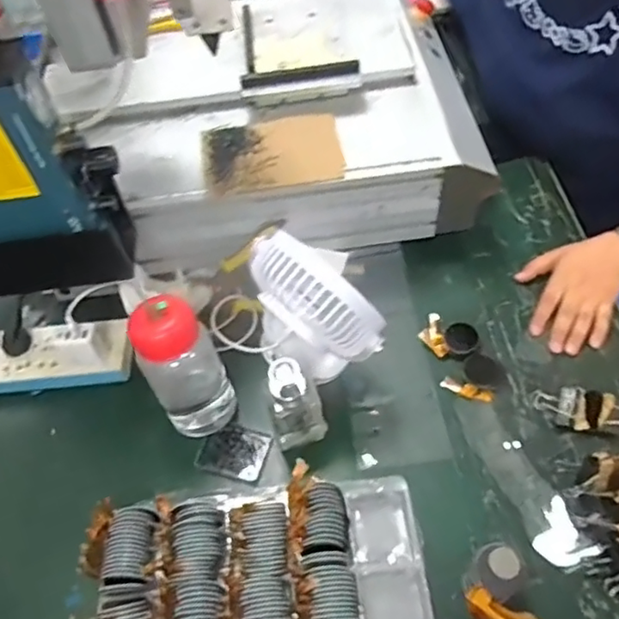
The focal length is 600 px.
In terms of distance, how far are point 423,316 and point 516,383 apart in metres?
0.14

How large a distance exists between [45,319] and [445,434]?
524 millimetres

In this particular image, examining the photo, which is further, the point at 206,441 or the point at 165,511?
the point at 206,441

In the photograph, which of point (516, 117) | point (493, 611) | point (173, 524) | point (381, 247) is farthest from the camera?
point (516, 117)

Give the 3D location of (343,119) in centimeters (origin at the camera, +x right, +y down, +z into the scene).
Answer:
(4.3, -24.2, 76.4)

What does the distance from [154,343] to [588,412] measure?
0.45 meters

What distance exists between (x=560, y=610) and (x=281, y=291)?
38.8 cm

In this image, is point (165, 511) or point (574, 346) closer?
point (165, 511)

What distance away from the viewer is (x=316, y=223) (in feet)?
2.48

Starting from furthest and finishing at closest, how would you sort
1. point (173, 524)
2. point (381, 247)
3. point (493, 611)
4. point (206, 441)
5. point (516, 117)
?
point (516, 117), point (381, 247), point (206, 441), point (173, 524), point (493, 611)

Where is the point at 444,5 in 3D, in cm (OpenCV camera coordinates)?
(25.2, -56.9, 112.5)

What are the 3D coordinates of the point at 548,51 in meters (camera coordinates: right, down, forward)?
(0.323, -0.350, 0.813)

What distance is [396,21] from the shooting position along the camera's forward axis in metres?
0.84

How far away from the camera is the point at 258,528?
22.08 inches

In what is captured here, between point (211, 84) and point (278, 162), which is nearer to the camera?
point (278, 162)

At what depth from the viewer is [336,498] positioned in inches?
22.82

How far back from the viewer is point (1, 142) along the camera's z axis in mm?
495

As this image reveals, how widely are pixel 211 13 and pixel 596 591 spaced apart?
0.66 meters

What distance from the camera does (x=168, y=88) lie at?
80.7 centimetres

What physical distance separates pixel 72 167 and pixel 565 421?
0.56 metres

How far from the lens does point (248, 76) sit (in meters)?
0.74

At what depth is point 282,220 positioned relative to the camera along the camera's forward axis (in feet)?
2.44

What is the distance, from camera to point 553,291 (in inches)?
28.18
